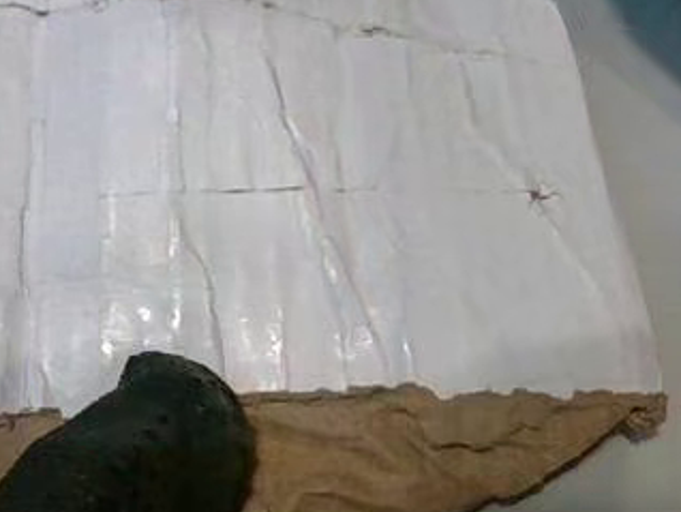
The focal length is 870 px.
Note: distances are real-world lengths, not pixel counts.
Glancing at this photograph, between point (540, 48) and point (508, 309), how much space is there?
0.049 meters

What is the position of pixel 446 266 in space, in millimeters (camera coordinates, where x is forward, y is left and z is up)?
(115, -14, -2)

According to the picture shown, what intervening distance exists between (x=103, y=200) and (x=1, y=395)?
2.6 cm

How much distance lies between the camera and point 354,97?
123 millimetres

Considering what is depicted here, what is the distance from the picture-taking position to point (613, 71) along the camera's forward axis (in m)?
0.147

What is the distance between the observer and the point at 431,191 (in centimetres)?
12.2

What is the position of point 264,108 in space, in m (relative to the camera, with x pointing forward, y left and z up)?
(0.119, 0.010, 0.019)

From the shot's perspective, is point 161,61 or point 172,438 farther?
point 161,61

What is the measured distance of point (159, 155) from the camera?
4.44 inches

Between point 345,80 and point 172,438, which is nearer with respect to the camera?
point 172,438

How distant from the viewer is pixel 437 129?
0.129 m

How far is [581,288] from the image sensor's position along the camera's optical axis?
11.6 centimetres

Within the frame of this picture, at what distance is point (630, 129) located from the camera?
139mm

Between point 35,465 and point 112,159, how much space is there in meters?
0.049

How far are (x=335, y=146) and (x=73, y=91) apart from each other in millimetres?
33

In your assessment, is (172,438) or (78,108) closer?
(172,438)

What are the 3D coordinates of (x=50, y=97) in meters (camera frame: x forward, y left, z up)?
(0.115, 0.036, 0.020)

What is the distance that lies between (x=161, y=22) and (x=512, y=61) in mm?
53

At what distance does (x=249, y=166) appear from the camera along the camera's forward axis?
0.114 m

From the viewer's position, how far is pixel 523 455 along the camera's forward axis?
103mm

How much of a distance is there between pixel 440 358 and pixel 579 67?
0.067m
